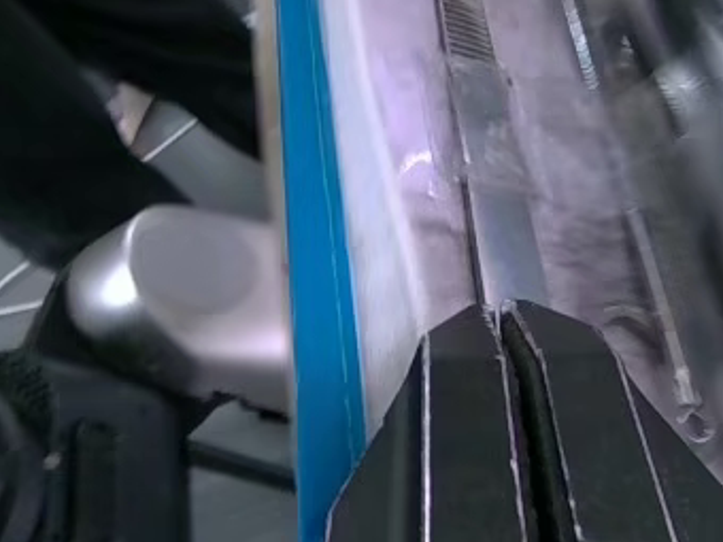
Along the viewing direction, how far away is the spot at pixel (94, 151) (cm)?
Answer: 93.1 centimeters
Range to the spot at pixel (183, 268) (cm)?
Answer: 38.8 centimeters
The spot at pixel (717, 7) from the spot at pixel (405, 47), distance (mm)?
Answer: 62 millimeters
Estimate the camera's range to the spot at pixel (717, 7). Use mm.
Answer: 148 millimeters
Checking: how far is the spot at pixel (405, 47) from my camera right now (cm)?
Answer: 13.0 centimeters
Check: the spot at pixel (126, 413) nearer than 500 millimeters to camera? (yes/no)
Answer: Yes
